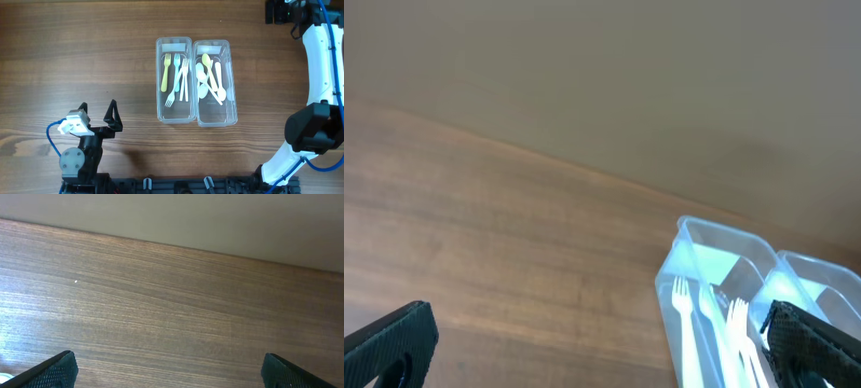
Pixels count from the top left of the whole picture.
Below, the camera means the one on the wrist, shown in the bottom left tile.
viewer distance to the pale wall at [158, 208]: 30.7 cm.
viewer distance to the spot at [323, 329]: 41.4 cm.
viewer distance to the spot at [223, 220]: 32.2 cm.
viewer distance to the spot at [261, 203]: 28.2 cm.
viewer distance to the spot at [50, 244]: 35.5 cm.
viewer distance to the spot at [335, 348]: 40.4 cm.
